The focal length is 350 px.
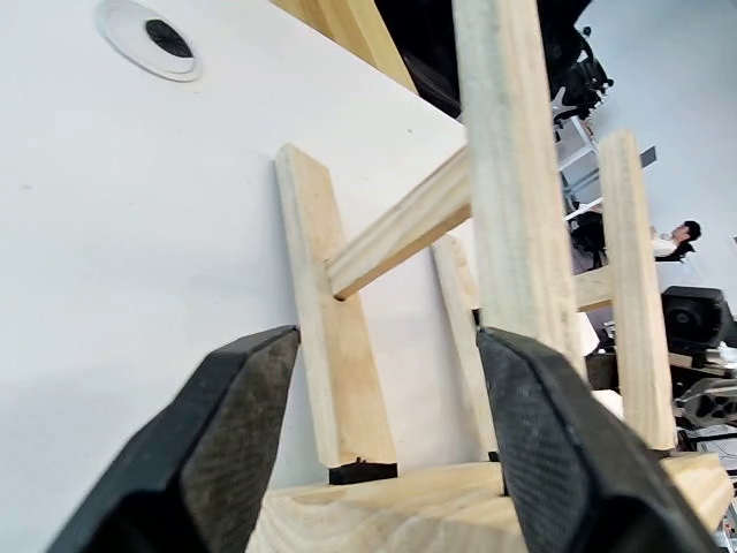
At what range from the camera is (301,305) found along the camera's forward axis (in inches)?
7.63

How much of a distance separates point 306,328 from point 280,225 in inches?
3.45

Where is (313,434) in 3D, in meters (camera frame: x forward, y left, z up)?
(0.194, 0.036, -0.074)

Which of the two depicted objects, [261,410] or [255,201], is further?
[255,201]

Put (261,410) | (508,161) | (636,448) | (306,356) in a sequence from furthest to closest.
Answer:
(306,356) > (508,161) > (261,410) > (636,448)

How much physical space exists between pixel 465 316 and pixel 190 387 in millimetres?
266

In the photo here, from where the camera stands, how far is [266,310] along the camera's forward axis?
0.21 metres

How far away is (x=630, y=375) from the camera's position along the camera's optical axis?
20.0cm

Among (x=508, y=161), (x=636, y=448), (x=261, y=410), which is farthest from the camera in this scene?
(x=508, y=161)

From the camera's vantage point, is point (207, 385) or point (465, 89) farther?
point (465, 89)

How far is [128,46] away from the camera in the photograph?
212 mm

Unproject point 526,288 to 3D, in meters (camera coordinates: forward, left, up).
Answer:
(0.099, -0.042, 0.004)

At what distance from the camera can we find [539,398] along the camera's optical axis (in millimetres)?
65

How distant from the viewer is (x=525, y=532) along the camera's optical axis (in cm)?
7.1

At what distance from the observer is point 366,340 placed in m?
0.20

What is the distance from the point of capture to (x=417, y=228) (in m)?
0.16

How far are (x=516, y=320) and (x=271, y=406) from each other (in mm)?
69

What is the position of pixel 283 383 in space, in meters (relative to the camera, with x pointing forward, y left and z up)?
(0.092, 0.025, -0.021)

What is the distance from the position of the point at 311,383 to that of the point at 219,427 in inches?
5.18

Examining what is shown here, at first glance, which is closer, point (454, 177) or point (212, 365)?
point (212, 365)

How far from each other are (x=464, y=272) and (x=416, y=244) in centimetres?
17.7

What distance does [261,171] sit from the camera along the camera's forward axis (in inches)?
9.73

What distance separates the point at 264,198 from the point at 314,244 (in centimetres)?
5.7
